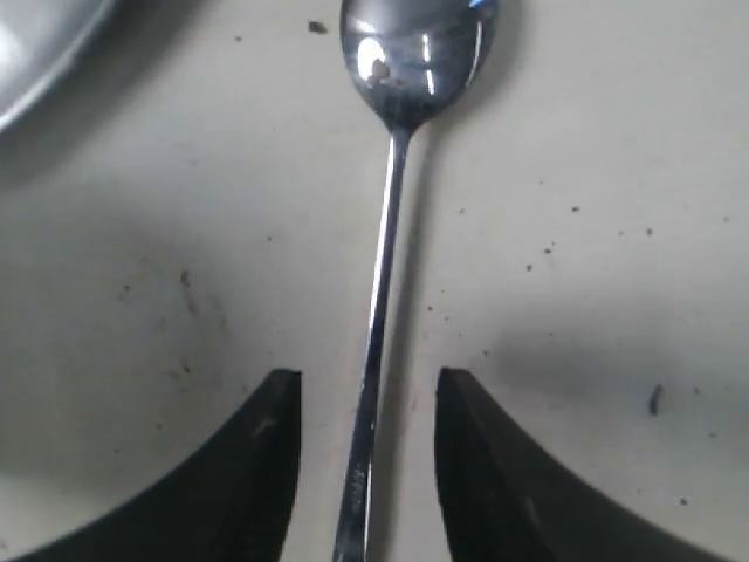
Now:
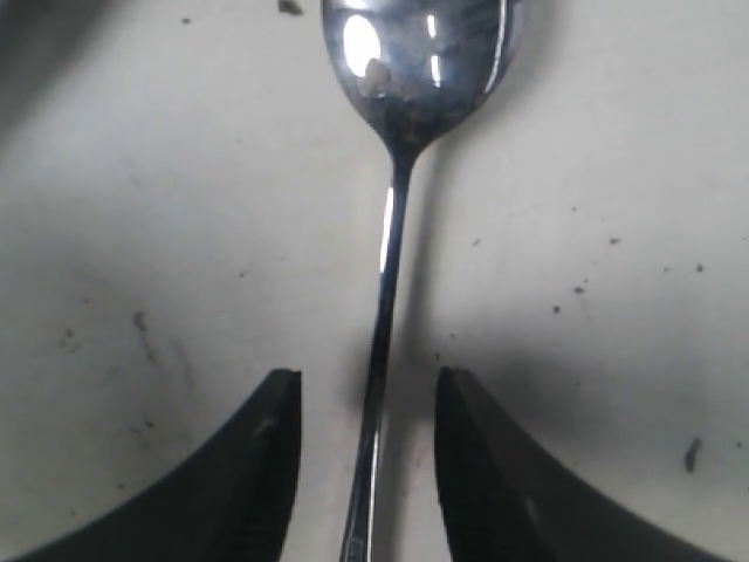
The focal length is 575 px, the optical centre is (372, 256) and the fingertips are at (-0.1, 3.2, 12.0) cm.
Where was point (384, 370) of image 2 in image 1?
[383, 325]
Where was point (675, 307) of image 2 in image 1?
[630, 266]
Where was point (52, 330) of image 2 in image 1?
[112, 284]
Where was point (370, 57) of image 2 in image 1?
[375, 58]
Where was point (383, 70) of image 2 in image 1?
[384, 68]
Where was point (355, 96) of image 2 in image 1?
[363, 89]
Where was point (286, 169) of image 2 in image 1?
[307, 152]
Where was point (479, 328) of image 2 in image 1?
[465, 286]
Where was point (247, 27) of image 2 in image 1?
[284, 43]
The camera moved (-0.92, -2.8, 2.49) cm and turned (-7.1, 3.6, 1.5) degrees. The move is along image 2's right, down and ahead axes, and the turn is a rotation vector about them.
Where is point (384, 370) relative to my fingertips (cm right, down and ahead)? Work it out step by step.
Same point in image 1: (383, 325)
Lens distortion: small
Without the rotation = (383, 325) rotated by (7.1, -3.6, -1.5) degrees = (348, 254)
Shift in y = 254 - 370 = -116 px
Pixels from centre = 254 - 256 = -2 px
Depth = (focal length * move down - pixels from centre * move ahead) / shift = (575 * (-2.8) - (-2) * 2.49) / (-116) = (-1610 - (-4.98)) / (-116) = -1605.02 / (-116) = 13.8 cm
Right of the camera = (x - centre x) * depth / focal length = (384 - 372) * 13.8 / 575 = 0.3 cm
Down from the camera = (y - centre y) * depth / focal length = (370 - 256) * 13.8 / 575 = 2.7 cm
From the fingertips = (right, down, depth) - fingertips = (0.3, 2.7, 13.8) - (-0.1, 3.2, 12.0) = (0.4, -0.5, 1.8) cm
Is that point where the fingertips would close? no
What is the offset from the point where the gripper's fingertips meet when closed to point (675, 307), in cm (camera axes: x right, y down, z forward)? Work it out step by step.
Same point in image 1: (630, 266)
Lens distortion: small
Without the rotation = (630, 266) rotated by (7.1, -3.6, -1.5) degrees = (588, 189)
Shift in y = 189 - 307 = -118 px
Pixels from centre = 189 - 256 = -67 px
Depth = (focal length * move down - pixels from centre * move ahead) / shift = (575 * (-2.8) - (-67) * 2.49) / (-118) = (-1610 - (-166.83)) / (-118) = -1443.17 / (-118) = 12.2 cm
Right of the camera = (x - centre x) * depth / focal length = (675 - 372) * 12.2 / 575 = 6.4 cm
Down from the camera = (y - centre y) * depth / focal length = (307 - 256) * 12.2 / 575 = 1.1 cm
From the fingertips = (right, down, depth) - fingertips = (6.4, 1.1, 12.2) - (-0.1, 3.2, 12.0) = (6.5, -2.1, 0.2) cm
Is that point where the fingertips would close? no
